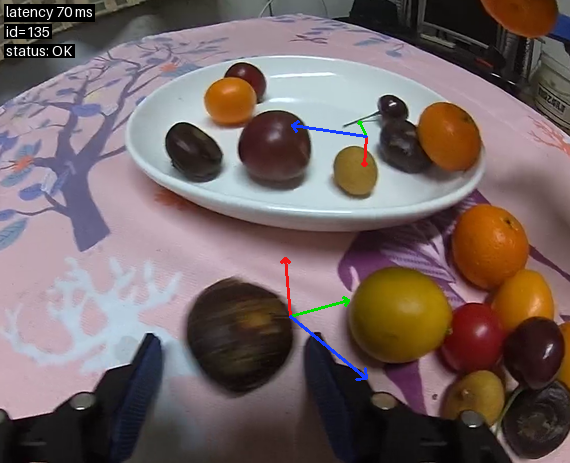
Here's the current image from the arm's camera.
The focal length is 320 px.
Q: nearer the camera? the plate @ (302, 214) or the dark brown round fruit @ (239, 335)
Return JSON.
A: {"estimate": "dark brown round fruit"}
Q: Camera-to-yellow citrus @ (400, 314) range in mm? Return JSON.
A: {"estimate_mm": 103}
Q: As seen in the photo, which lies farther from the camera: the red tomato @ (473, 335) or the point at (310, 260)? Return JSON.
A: {"estimate": "point at (310, 260)"}
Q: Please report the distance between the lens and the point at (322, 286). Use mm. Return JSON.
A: {"estimate_mm": 146}
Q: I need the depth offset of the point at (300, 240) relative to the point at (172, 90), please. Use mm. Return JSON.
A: {"estimate_mm": -82}
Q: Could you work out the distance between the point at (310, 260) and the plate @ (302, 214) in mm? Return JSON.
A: {"estimate_mm": 37}
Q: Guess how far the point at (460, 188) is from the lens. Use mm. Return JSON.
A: {"estimate_mm": 143}
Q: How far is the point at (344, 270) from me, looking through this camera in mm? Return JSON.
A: {"estimate_mm": 153}
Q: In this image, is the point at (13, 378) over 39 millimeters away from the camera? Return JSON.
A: {"estimate": true}
